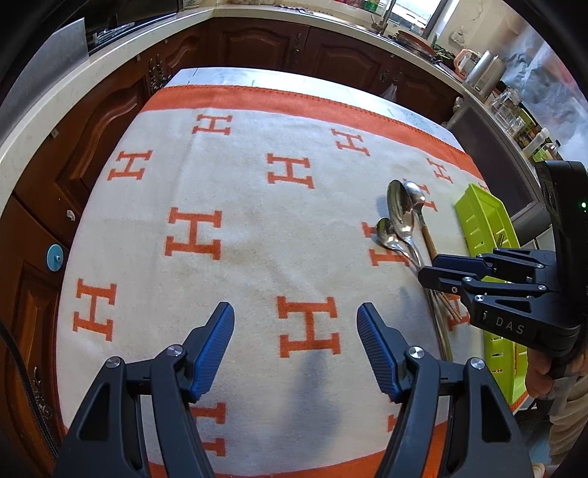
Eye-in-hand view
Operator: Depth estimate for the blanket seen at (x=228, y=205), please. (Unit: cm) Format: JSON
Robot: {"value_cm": 18.6}
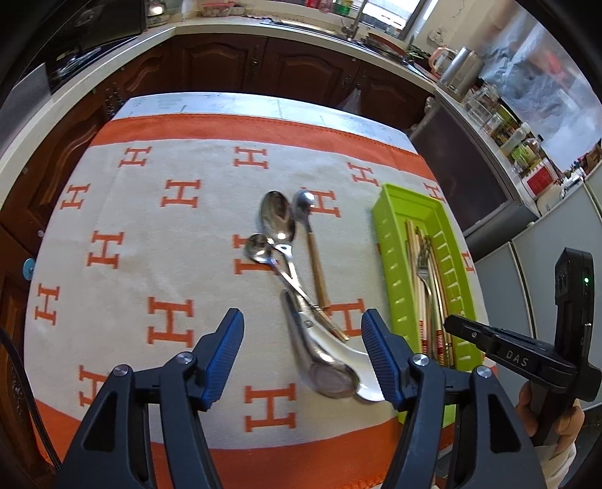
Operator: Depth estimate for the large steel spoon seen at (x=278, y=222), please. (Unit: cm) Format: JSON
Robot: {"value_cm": 23.9}
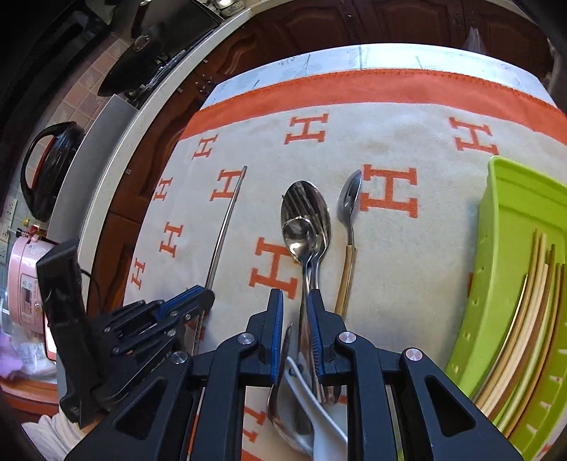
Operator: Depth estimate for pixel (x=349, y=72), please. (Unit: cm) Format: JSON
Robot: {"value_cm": 21.3}
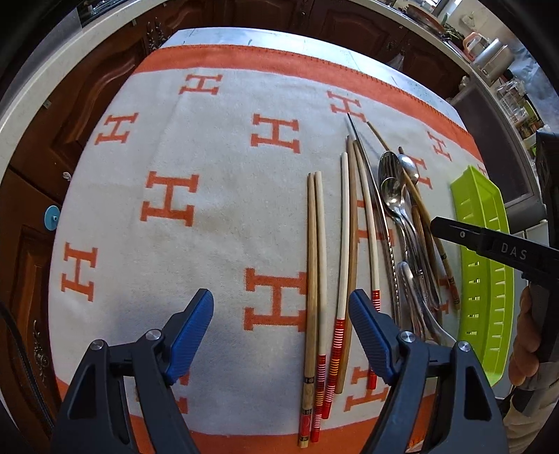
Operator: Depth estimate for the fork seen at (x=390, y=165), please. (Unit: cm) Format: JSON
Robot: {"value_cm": 17.7}
